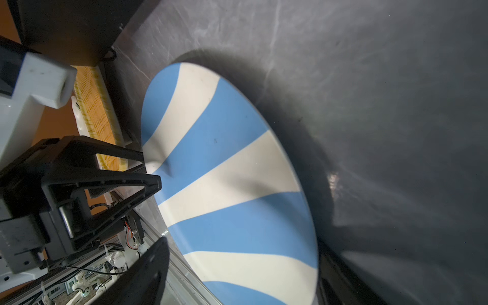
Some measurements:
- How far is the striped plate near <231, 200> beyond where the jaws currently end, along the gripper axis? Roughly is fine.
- 4 centimeters
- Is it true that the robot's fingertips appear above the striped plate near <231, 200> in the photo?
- no
